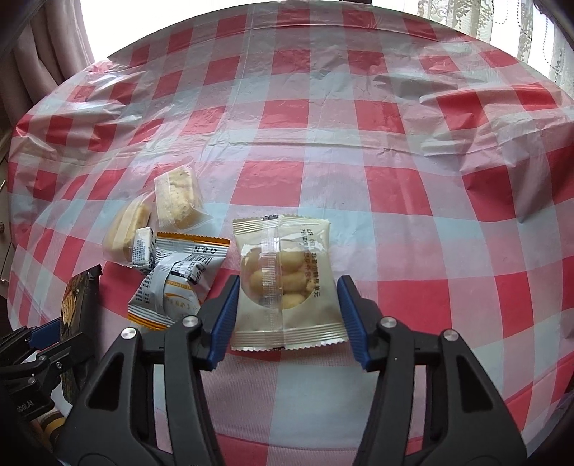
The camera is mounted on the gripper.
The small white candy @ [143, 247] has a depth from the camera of 0.13 meters.
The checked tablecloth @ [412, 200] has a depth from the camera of 0.17 meters.
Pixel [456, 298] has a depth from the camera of 0.12 meters.
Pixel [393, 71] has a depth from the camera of 0.23 meters.
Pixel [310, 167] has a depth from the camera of 0.19 meters.
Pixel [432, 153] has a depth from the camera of 0.19 meters.
